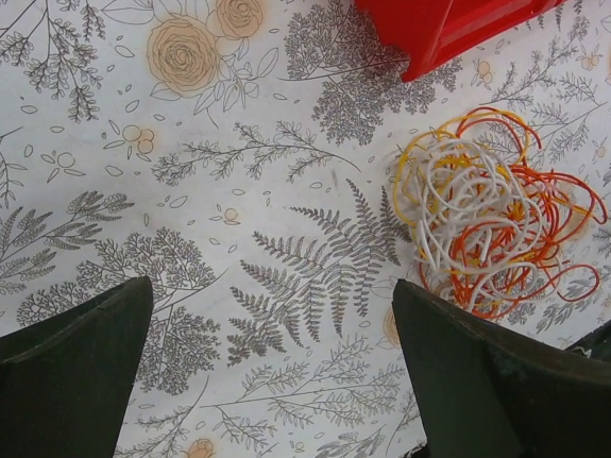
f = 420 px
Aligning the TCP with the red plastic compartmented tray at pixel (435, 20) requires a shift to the right.
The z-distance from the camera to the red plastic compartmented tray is 8.3 inches.
